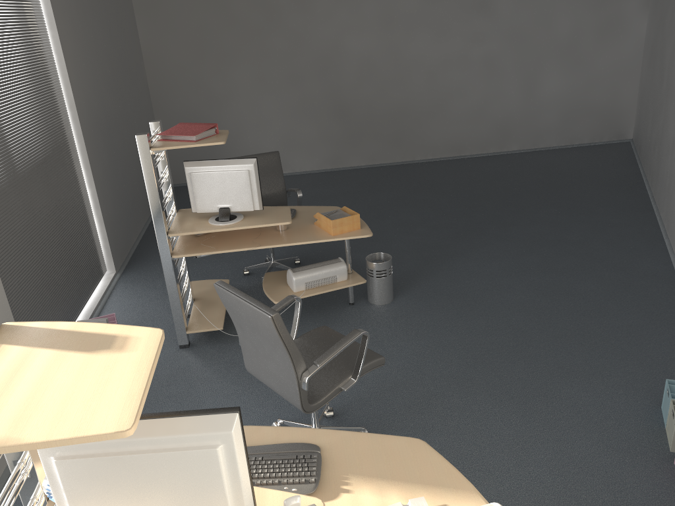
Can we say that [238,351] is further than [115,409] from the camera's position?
Yes

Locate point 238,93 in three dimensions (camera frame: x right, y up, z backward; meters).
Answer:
(-1.36, 2.19, -8.02)

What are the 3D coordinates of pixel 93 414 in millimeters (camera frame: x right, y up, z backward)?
(-509, -336, -1218)

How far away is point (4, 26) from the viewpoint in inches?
155

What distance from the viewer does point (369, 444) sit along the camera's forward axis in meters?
2.14

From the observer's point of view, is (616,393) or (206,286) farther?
(206,286)

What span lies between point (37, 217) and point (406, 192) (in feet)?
14.5

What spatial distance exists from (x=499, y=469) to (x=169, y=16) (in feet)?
22.6

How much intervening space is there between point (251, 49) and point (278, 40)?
1.24ft

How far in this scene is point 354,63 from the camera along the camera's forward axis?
26.4 ft

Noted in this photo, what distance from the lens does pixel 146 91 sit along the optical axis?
25.2 ft

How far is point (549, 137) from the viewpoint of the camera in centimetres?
876

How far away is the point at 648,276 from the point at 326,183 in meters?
4.33

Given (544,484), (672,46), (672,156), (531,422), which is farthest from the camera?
(672,46)

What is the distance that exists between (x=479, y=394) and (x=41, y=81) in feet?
12.8

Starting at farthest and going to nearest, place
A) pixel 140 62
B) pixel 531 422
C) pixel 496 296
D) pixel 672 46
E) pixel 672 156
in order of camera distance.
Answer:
pixel 140 62 > pixel 672 46 > pixel 672 156 > pixel 496 296 > pixel 531 422

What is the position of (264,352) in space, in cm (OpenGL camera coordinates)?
(-35, -47, -280)

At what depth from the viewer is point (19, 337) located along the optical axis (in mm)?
1543

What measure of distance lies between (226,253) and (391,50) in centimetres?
398

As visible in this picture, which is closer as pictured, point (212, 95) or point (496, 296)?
point (496, 296)

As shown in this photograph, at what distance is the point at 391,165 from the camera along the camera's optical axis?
8.59 meters

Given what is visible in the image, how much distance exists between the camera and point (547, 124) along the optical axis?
868cm

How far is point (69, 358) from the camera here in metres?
1.43
